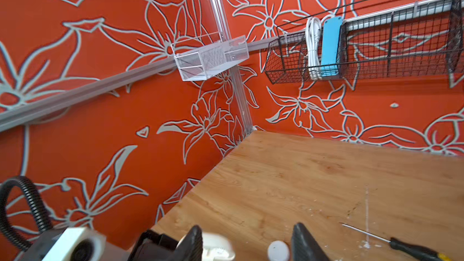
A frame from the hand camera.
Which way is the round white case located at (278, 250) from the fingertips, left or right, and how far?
Best guess: 7.3 cm right.
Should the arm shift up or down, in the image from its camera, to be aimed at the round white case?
I'd say down.
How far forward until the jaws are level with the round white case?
19.7 cm.
